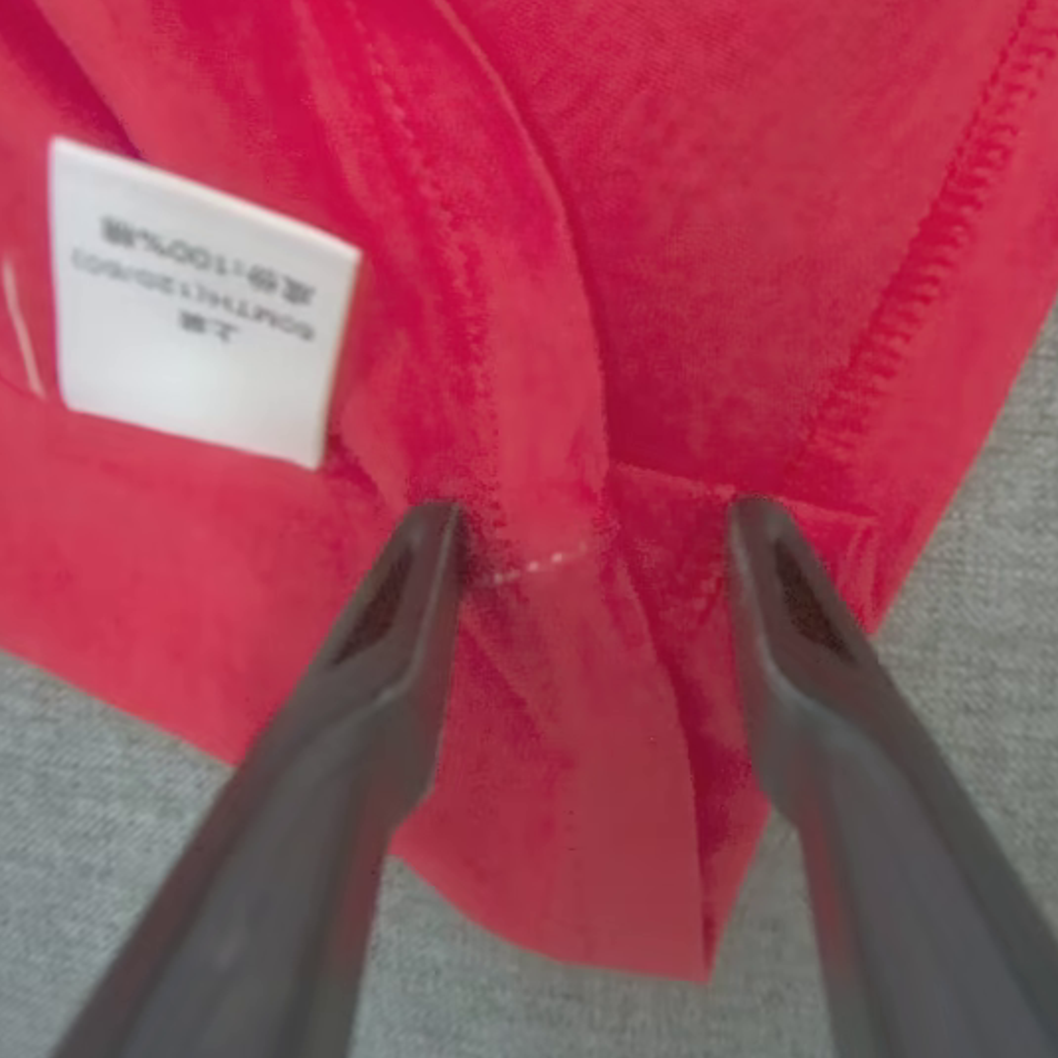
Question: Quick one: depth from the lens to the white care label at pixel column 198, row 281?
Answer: about 9.1 centimetres

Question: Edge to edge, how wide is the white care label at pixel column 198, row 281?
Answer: about 2.8 centimetres

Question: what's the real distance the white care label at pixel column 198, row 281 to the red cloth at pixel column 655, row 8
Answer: about 6.1 centimetres

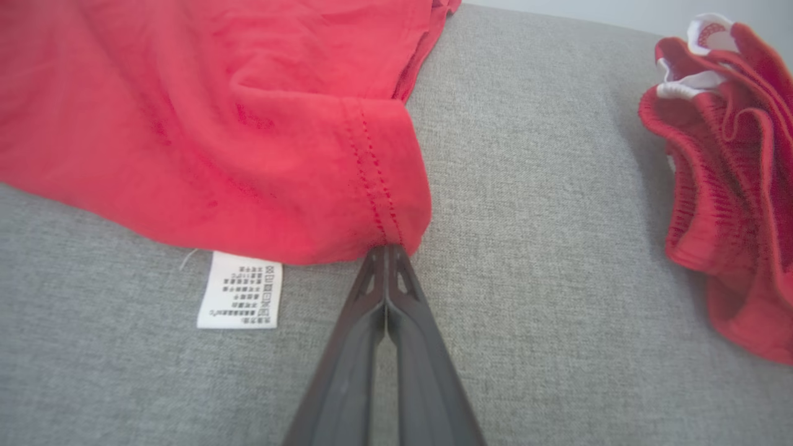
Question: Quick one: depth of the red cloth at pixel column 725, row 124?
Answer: about 11.3 centimetres

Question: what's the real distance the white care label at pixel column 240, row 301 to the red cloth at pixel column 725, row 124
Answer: about 19.9 centimetres

